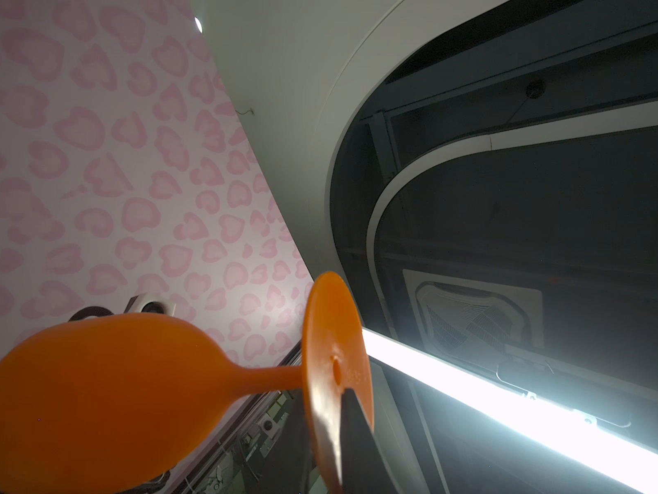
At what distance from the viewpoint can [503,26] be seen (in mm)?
1464

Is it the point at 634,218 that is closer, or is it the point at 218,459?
the point at 218,459

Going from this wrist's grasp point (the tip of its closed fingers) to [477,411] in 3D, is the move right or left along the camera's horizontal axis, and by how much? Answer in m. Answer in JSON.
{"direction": "right", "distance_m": 0.303}

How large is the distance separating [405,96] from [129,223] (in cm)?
194.4

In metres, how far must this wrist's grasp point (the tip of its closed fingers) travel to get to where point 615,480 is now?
0.626

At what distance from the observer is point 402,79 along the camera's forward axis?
1907 millimetres

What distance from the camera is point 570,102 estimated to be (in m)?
1.646

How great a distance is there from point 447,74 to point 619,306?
5.089 feet

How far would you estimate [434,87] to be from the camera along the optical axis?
1823mm

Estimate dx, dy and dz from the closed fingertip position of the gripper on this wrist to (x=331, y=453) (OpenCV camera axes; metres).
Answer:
(0.003, 0.004, -0.016)

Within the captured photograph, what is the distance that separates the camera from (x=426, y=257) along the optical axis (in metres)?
2.231

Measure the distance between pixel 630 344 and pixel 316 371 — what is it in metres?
2.292

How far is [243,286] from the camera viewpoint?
29.84 inches

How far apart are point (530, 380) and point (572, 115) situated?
1135 millimetres

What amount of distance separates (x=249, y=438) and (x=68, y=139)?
2.497 ft

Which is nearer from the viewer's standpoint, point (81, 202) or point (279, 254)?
point (81, 202)

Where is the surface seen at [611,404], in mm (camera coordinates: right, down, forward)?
(452, 236, 451)

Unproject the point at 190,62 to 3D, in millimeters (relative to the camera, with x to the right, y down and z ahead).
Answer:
(-312, -389, 617)

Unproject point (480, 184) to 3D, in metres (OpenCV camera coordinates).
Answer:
(1.062, -0.410, 1.955)

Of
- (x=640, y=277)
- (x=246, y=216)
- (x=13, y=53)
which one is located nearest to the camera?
(x=13, y=53)

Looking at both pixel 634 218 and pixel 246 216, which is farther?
pixel 634 218

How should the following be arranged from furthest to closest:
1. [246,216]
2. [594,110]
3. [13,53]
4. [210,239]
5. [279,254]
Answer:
[594,110], [279,254], [246,216], [210,239], [13,53]

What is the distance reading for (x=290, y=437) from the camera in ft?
0.232

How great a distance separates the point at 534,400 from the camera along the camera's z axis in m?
0.523

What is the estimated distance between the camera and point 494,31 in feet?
4.913

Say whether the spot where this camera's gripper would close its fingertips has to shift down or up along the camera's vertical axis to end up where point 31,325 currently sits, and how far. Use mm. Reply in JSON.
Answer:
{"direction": "down", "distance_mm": 80}

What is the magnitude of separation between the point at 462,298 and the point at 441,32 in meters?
1.601
